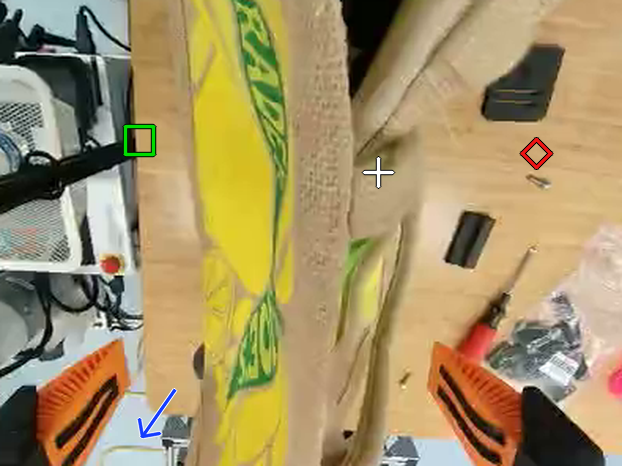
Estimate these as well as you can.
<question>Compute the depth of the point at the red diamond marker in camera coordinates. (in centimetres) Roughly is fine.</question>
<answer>42</answer>
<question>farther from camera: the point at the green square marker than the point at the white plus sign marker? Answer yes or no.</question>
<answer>Yes</answer>
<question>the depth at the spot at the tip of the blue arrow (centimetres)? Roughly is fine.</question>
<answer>141</answer>
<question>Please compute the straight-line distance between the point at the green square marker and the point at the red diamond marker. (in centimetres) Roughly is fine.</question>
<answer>40</answer>
